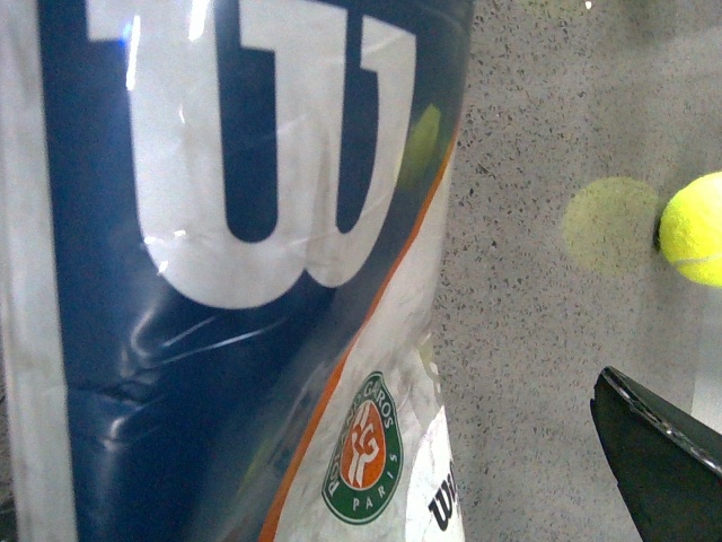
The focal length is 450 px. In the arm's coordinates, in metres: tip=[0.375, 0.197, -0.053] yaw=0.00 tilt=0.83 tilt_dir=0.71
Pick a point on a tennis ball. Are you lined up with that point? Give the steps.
Tennis ball: pixel (690, 223)
Spot straight below the gripper: (291, 347)
Offset right in the image ≈ 0.250 m
Offset up in the image ≈ 0.054 m
Image right, in the arm's axes = (cos(yaw), sin(yaw)) = (cos(0.00), sin(0.00)) = (1.000, 0.000)
Image up, in the arm's axes = (-sin(yaw), cos(yaw)) = (0.000, 1.000)
Move = offset right × image right + offset up × image up = 0.250 × (1.000, 0.000) + 0.054 × (0.000, 1.000) = (0.250, 0.054) m
Goal = tip + move = (0.375, 0.197) + (0.250, 0.054) = (0.625, 0.251) m
Distance to move = √(0.250² + 0.054²) = 0.256 m
Lined up (within 0.02 m)? 0.256 ≥ 0.02, so no
